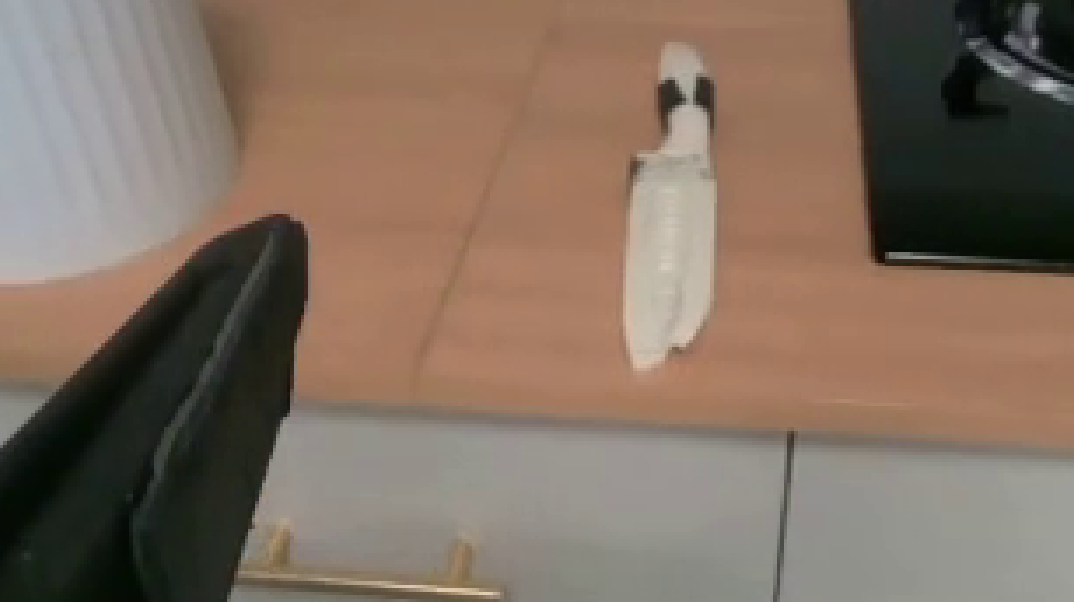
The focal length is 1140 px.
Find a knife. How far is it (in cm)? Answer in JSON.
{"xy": [669, 246], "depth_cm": 52.4}
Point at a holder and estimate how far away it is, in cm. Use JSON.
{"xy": [1, 12], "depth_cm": 44.5}
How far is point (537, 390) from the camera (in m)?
0.470
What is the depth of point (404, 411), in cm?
47.5
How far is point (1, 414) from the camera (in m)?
0.511
